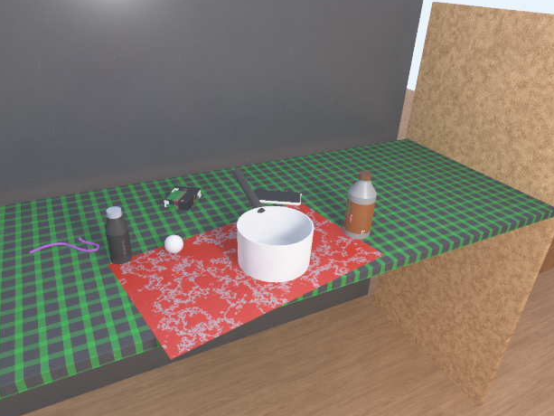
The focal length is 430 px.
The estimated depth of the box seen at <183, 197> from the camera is 118.4 cm.
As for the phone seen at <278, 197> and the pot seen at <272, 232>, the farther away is the phone.
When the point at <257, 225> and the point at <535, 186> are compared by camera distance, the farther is the point at <535, 186>.
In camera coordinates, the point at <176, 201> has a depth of 116.8 cm.
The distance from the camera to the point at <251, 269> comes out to 92.3 cm.
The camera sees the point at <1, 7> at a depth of 102.4 cm.
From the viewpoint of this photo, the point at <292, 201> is 123.2 cm away.
